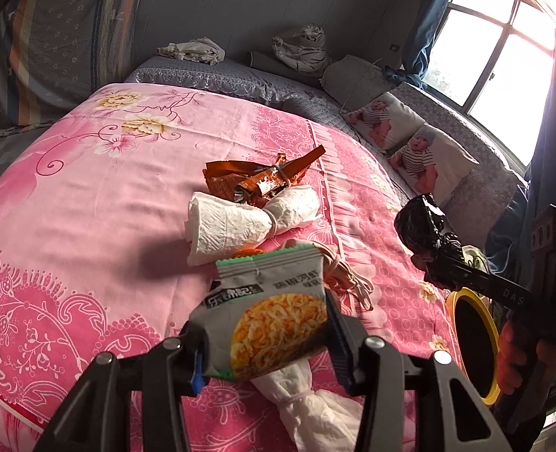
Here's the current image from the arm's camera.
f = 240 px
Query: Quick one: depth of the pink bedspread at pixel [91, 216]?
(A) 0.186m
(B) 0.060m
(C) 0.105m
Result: A
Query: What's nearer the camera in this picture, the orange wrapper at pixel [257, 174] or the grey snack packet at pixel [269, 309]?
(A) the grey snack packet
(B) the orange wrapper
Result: A
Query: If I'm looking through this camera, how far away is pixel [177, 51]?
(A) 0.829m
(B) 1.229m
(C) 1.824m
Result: B
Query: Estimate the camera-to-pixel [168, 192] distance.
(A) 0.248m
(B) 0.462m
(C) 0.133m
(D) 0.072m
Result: A
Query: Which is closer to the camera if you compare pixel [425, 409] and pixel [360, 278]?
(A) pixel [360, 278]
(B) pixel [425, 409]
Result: B
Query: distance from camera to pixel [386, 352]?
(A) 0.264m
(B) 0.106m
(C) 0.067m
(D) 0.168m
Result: C
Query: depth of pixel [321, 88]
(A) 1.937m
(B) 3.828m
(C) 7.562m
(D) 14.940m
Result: A
